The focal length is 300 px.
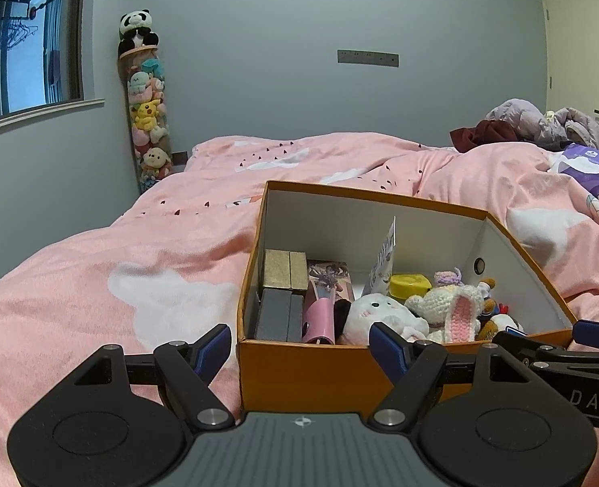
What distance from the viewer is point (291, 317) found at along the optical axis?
0.222 metres

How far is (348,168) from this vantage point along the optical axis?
722 millimetres

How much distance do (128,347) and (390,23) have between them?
222.7 cm

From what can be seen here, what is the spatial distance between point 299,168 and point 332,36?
1470 millimetres

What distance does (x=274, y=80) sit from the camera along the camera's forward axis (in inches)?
69.24

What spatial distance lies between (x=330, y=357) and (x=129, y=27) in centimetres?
215.7

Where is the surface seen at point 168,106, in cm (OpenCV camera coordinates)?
(-90.2, -95.4, 177.9)

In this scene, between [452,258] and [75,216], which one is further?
[75,216]

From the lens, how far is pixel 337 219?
0.346 metres

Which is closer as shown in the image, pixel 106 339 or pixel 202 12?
pixel 106 339

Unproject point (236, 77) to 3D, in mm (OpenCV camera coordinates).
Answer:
(-412, -1094, 1734)

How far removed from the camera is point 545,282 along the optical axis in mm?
232

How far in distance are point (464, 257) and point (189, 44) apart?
6.767 feet

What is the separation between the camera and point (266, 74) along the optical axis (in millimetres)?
1739

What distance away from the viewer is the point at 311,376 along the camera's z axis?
0.166 meters

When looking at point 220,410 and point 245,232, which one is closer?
point 220,410

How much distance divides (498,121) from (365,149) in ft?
1.284

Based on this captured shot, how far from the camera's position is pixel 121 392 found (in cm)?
6.0

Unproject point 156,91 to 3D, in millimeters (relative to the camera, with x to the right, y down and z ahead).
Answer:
(-909, -974, 1581)

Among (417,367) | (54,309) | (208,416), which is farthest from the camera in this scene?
(54,309)

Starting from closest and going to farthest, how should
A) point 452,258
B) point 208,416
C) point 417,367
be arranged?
point 208,416 < point 417,367 < point 452,258

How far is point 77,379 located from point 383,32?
2218 millimetres

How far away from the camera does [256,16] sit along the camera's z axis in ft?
5.072
